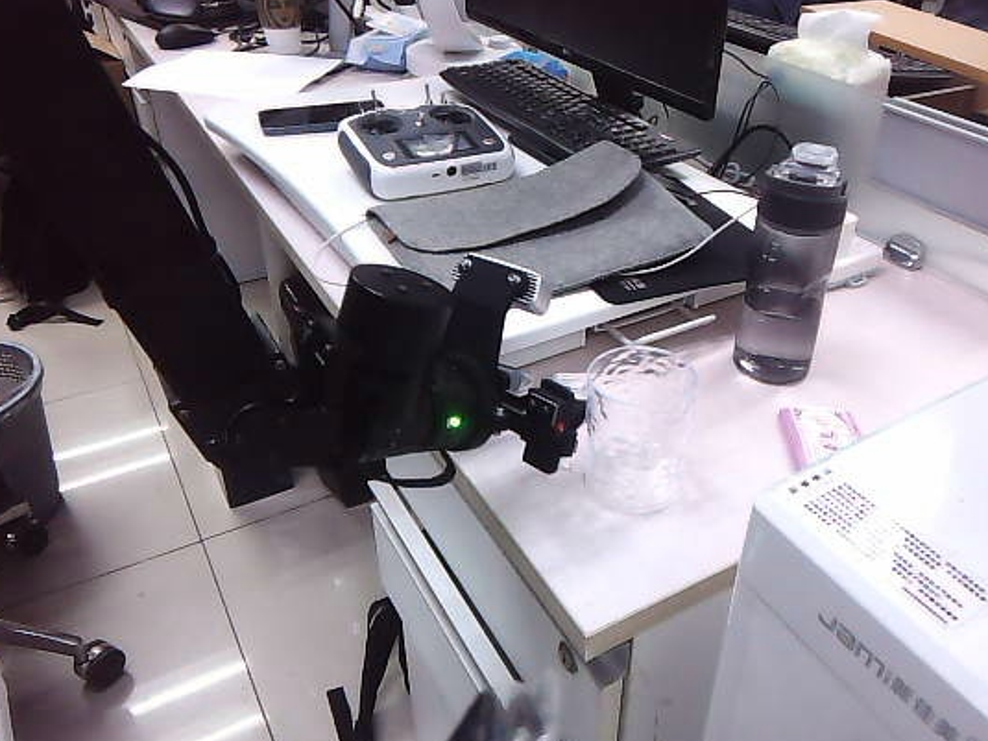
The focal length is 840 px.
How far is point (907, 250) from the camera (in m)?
0.952
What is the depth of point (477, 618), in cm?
77.6
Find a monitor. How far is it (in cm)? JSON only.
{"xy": [625, 0], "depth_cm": 95.3}
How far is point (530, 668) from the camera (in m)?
0.680
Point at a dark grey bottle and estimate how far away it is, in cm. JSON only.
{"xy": [800, 202], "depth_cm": 65.9}
